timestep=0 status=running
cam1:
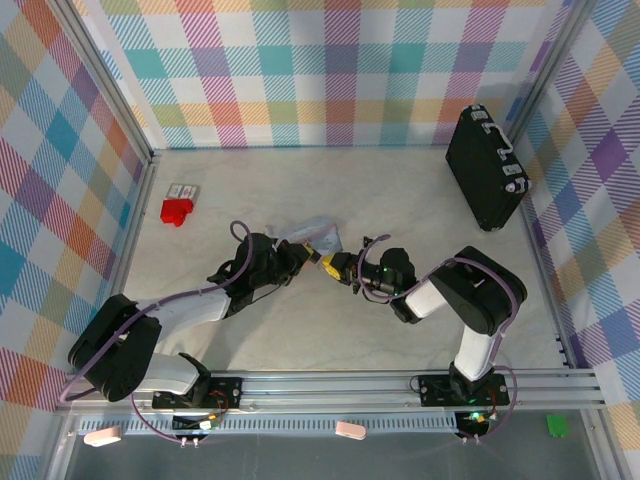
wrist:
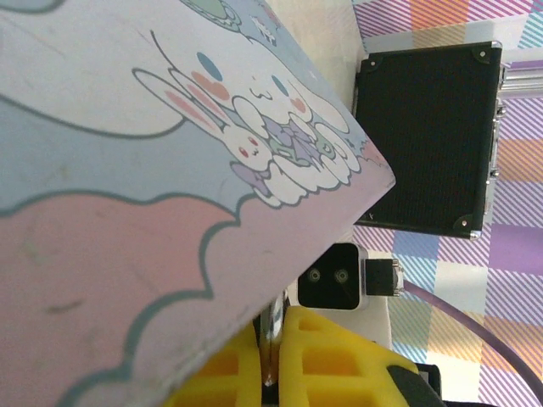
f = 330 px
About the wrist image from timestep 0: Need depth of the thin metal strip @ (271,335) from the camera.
2.9 inches.
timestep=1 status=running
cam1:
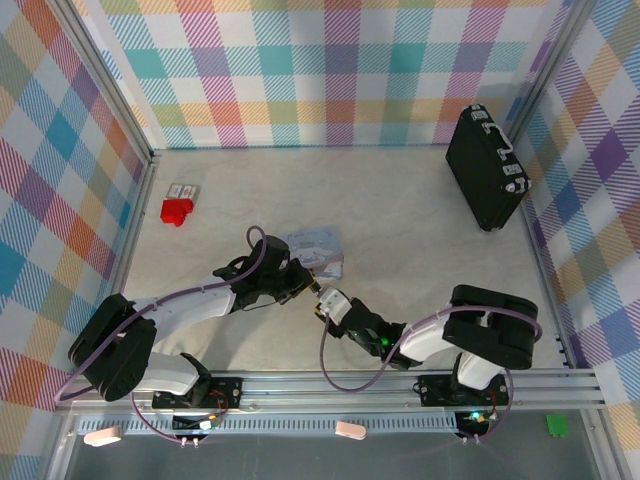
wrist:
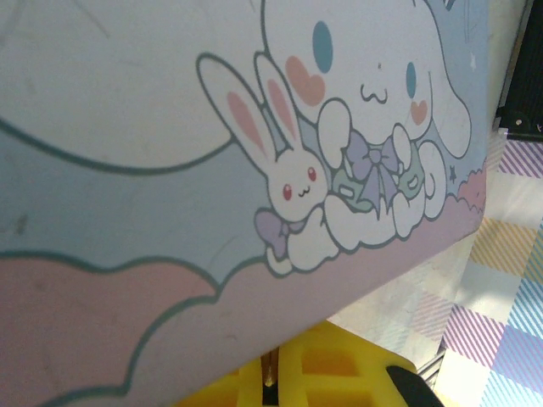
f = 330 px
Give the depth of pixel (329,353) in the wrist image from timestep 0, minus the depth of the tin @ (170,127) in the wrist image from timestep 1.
1.0 inches.
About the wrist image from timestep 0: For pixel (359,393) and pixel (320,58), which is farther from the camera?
Pixel (320,58).
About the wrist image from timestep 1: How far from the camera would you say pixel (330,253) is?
2.6 inches.
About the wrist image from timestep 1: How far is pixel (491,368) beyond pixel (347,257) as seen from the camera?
20.8 inches.
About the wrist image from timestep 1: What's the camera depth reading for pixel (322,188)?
2.5 inches.
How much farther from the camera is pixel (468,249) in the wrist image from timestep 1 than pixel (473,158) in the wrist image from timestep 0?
3.2 inches.
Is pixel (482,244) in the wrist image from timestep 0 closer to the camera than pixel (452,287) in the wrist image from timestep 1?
No.
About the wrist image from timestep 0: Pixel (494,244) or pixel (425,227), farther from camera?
Pixel (494,244).
